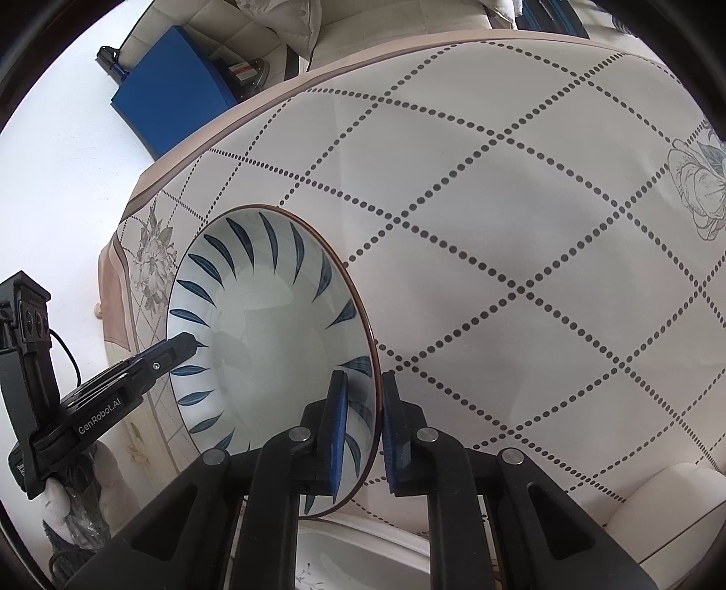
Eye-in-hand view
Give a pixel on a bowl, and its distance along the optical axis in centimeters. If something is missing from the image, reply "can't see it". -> (x=272, y=327), 15.5 centimeters
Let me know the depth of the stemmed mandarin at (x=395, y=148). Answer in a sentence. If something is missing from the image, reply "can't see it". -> can't see it
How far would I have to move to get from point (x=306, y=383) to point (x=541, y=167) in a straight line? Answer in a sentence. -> In the real scene, point (x=306, y=383) and point (x=541, y=167) are separated by 15.6 centimeters, point to point.
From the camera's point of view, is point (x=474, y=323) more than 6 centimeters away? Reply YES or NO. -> YES
